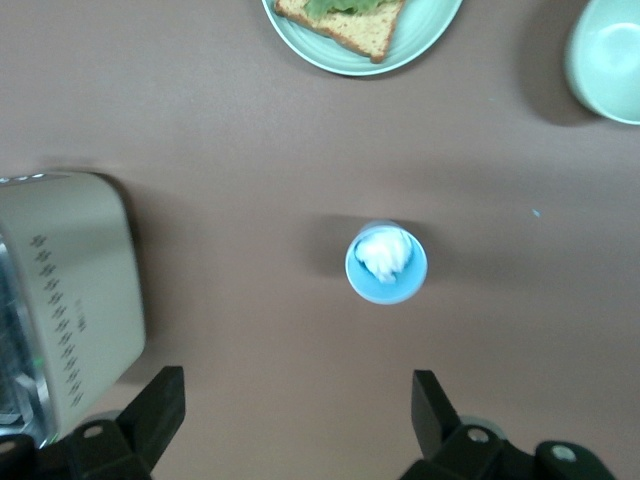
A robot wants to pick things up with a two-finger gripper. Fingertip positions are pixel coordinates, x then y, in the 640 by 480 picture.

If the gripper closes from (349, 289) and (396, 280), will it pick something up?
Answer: No

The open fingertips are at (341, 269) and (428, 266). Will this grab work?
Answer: Yes

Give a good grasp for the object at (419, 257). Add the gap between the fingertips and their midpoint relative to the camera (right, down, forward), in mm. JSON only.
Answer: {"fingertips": [[343, 260], [423, 243]], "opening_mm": 90, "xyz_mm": [66, 9, 432]}

